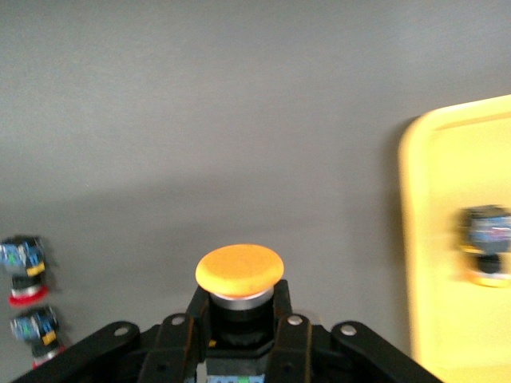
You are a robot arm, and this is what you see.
Query: Is a yellow cap in the frame?
Result: yes
Query: Can the camera see the yellow button right now?
Result: yes
